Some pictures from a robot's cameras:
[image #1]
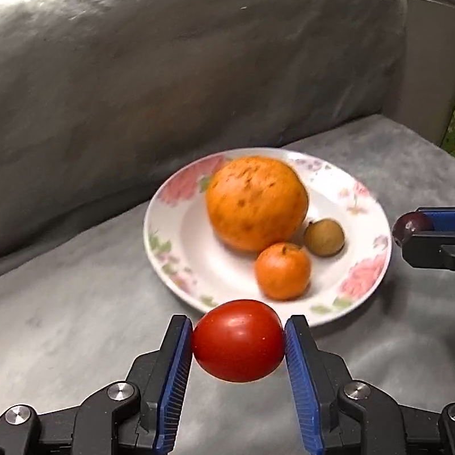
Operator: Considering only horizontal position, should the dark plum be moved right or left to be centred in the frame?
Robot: left
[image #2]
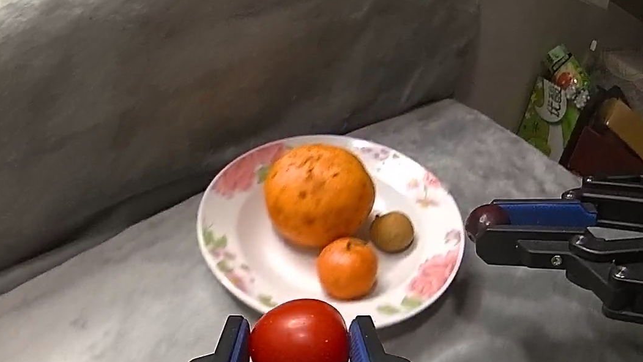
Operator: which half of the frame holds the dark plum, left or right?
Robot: right
